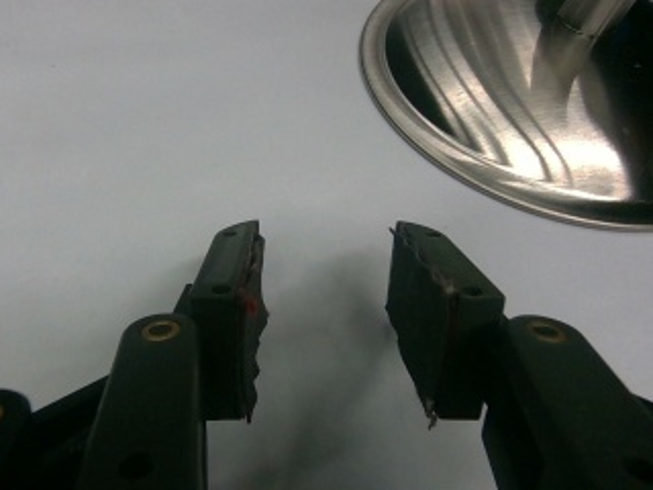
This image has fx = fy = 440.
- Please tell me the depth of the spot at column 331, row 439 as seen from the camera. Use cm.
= 9.8
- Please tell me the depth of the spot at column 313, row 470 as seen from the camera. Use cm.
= 9.5
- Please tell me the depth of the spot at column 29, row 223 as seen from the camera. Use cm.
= 12.0
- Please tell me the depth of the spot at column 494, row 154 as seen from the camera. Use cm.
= 14.6
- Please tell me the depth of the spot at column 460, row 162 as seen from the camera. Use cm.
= 14.2
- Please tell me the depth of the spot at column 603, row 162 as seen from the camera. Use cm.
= 14.8
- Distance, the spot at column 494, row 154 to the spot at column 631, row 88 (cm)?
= 6.1
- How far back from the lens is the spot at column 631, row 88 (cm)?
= 16.3
